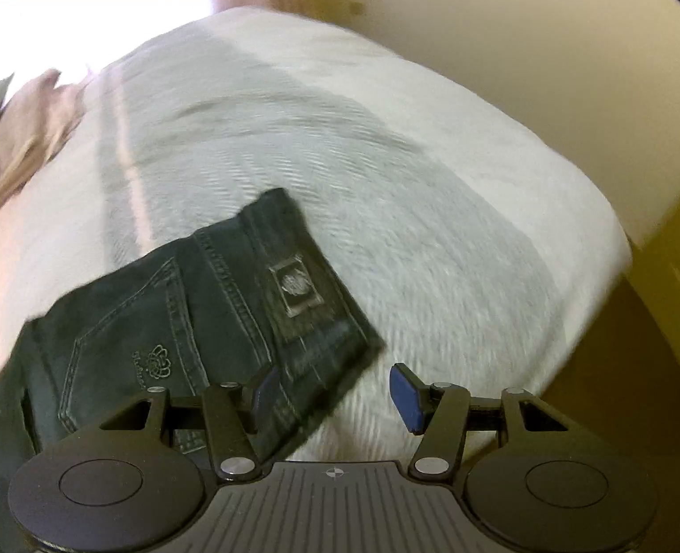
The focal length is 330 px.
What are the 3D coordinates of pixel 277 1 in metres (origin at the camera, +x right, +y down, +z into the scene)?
(-0.337, -1.601, 1.393)

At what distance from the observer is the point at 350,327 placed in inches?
9.63

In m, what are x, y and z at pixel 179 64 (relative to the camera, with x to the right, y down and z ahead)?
(-0.407, -0.553, 0.650)

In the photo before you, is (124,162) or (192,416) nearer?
(192,416)

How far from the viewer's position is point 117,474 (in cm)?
4.3

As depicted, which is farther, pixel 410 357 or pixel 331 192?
pixel 331 192

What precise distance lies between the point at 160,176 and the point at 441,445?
1.607ft

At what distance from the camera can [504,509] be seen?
0.131ft

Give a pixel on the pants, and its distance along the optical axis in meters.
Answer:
(211, 321), 0.257 meters

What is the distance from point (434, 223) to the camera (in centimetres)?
32.5

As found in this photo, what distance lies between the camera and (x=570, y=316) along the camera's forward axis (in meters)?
0.269

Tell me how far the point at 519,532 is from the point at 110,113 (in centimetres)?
91.5

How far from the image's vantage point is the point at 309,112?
44.3 cm

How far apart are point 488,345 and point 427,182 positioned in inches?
7.63

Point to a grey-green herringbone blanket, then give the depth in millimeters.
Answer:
(402, 197), 345 millimeters

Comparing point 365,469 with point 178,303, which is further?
point 178,303

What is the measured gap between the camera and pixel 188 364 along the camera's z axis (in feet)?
0.788

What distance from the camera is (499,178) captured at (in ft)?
1.182

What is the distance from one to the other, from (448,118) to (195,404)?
1.565 feet
